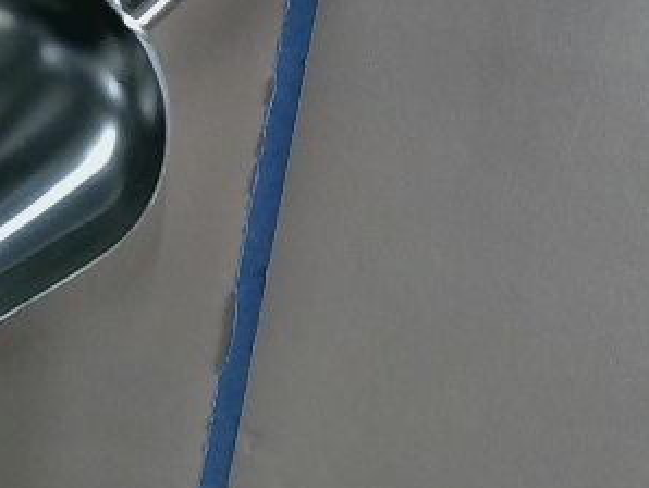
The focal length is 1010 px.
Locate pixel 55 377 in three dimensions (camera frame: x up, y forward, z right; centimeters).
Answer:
(-4.6, 33.8, -9.2)

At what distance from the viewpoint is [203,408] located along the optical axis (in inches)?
13.58

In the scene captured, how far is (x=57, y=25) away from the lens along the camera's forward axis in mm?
286

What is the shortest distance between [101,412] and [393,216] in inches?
4.73

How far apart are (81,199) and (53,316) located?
55mm

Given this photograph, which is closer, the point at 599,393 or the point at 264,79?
the point at 264,79

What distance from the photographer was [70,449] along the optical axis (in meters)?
0.342

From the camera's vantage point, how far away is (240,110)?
33.1 cm

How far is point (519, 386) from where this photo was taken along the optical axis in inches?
13.98

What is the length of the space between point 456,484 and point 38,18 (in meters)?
0.210

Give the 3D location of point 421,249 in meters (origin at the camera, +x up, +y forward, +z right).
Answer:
(-0.002, 0.344, 0.033)

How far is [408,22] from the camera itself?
1.090ft

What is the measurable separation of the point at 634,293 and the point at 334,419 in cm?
11.2

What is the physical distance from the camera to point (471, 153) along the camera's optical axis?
341mm

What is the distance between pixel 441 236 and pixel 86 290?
0.398 feet

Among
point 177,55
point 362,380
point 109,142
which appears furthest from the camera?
point 362,380

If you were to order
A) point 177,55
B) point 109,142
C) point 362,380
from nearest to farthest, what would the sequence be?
point 109,142 → point 177,55 → point 362,380

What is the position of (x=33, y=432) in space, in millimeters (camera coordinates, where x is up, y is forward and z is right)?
(-65, 340, -100)

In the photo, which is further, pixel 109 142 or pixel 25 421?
pixel 25 421

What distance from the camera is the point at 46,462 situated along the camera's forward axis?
0.342 m

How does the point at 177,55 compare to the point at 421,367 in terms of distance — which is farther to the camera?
the point at 421,367

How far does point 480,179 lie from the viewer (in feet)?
1.124

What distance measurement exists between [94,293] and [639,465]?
0.200m
